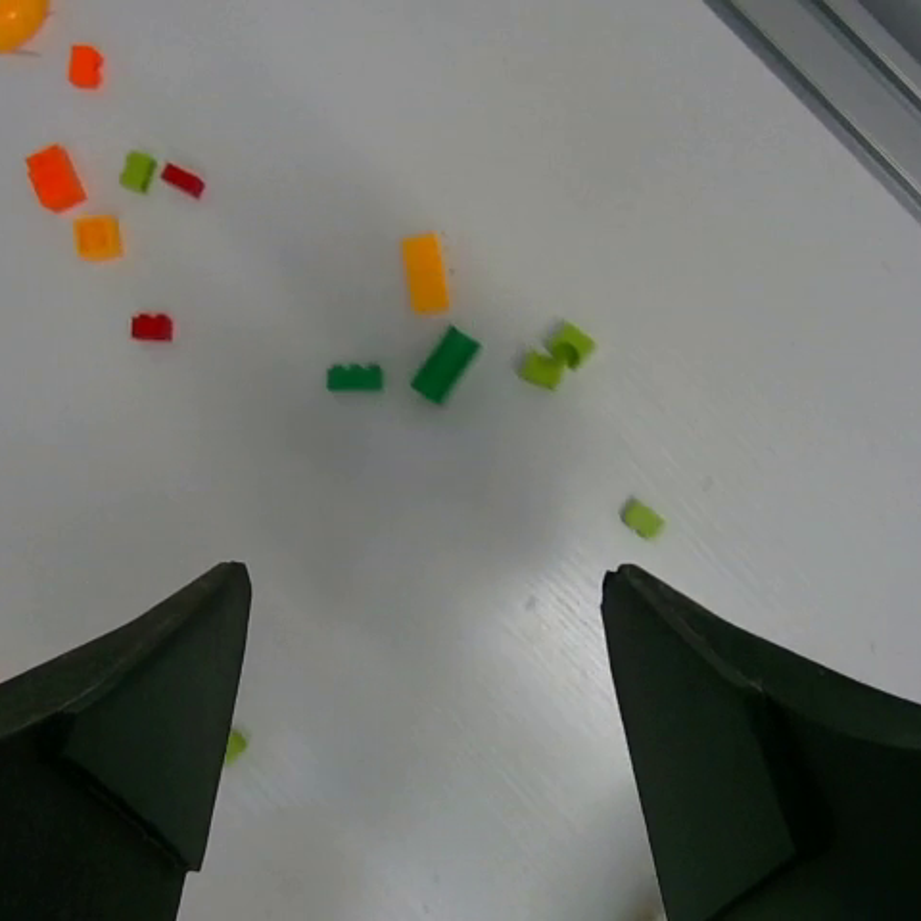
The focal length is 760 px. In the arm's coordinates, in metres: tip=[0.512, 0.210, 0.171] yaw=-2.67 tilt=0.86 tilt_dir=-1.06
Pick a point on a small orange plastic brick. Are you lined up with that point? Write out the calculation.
Small orange plastic brick: at (423, 250)
Spot straight below the gripper: (448, 520)
Error right in the picture ~ -0.010 m
Error up in the picture ~ 0.119 m
Picture right, in the arm's axes = (cos(yaw), sin(yaw)) = (cos(-2.67), sin(-2.67)) = (-0.891, -0.454)
Picture up, in the arm's axes = (-sin(yaw), cos(yaw)) = (0.454, -0.891)
Move = error right * picture right + error up * picture up = -0.010 * (-0.891, -0.454) + 0.119 * (0.454, -0.891) = (0.063, -0.101) m
Target = tip + move = (0.512, 0.210) + (0.063, -0.101) = (0.575, 0.109) m
Length of the move = sqrt(0.063**2 + (-0.101)**2) = 0.119 m
Lined up (within 0.02 m)? 0.119 >= 0.02, so no
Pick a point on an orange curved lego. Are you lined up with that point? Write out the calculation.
Orange curved lego: at (6, 37)
Spot straight below the gripper: (448, 520)
Error right in the picture ~ -0.197 m
Error up in the picture ~ 0.217 m
Picture right, in the arm's axes = (cos(yaw), sin(yaw)) = (cos(-2.67), sin(-2.67)) = (-0.891, -0.454)
Picture up, in the arm's axes = (-sin(yaw), cos(yaw)) = (0.454, -0.891)
Move = error right * picture right + error up * picture up = -0.197 * (-0.891, -0.454) + 0.217 * (0.454, -0.891) = (0.274, -0.104) m
Target = tip + move = (0.512, 0.210) + (0.274, -0.104) = (0.786, 0.106) m
Length of the move = sqrt(0.274**2 + (-0.104)**2) = 0.293 m
Lined up (within 0.02 m)? 0.293 >= 0.02, so no
